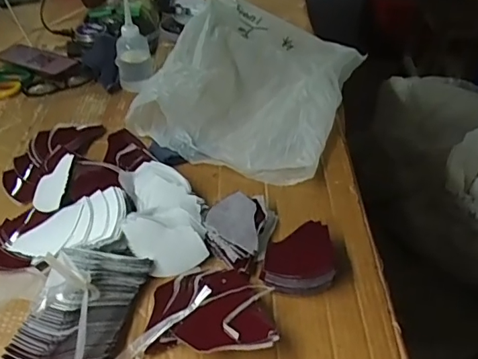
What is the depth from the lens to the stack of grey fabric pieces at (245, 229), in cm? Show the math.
Opposite edges: (232, 193), (232, 266)
Real size across the line of sight: about 9.8 cm
Size in pixels = 266 - 193 = 73 px
Focal length: about 490 px
Distance from the camera = focal length * real size / size in pixels = 490 * 9.8 / 73 = 65.8 cm
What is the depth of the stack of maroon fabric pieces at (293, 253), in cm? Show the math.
Opposite edges: (261, 269), (336, 269)
Real size across the line of sight: about 9.5 cm
Size in pixels = 336 - 261 = 75 px
Distance from the camera = focal length * real size / size in pixels = 490 * 9.5 / 75 = 62.1 cm
